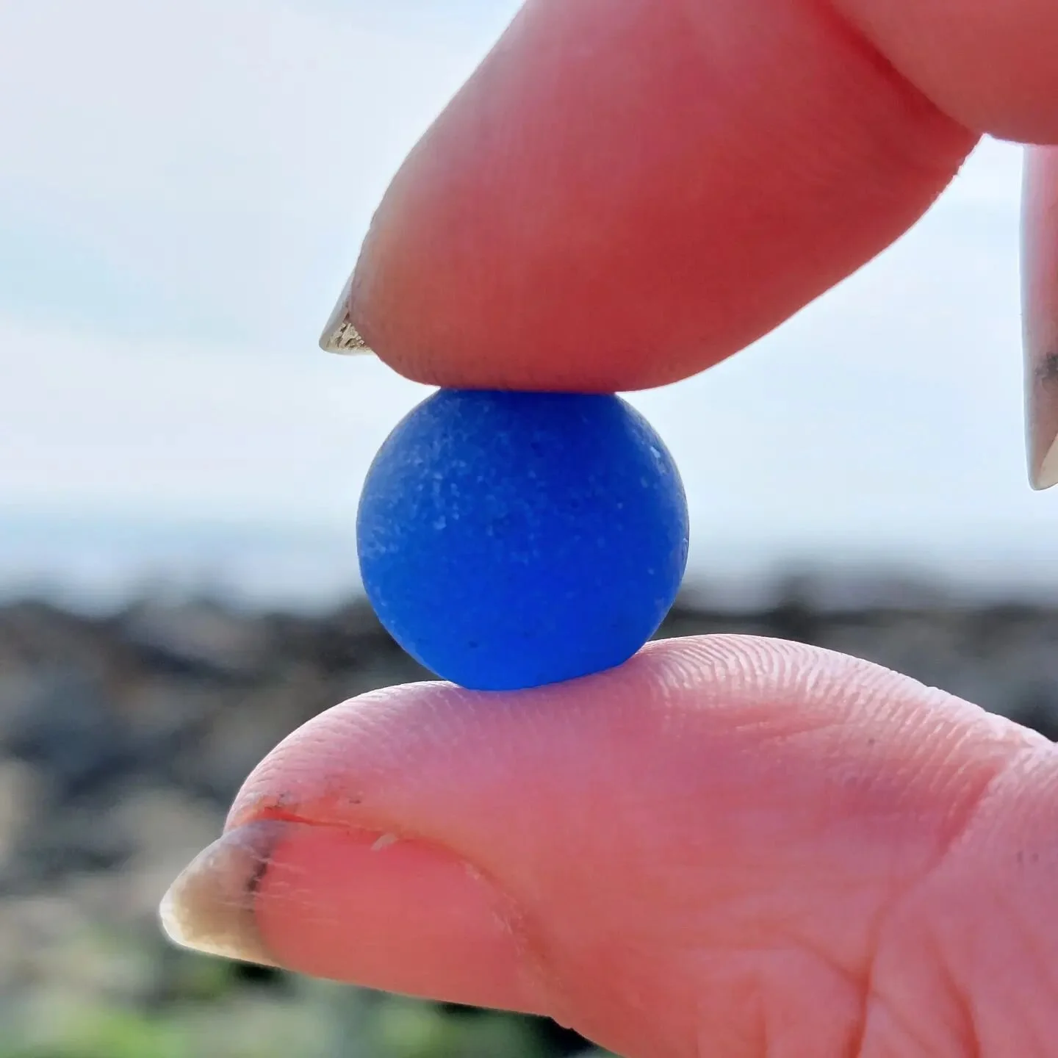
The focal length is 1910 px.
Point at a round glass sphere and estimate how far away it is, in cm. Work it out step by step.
Pixel: (522, 535)
Edge pixels: (360, 548), (687, 523)
Size in pixels = √((687 − 360)² + (548 − 523)²) = 328 px
Actual size ≈ 1.5 cm
Depth = focal length × actual size / size in pixels = 1910 × 1.5 / 328 = 8.7 cm
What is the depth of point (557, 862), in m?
0.08
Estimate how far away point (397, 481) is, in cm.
8.8
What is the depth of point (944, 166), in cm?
8.4
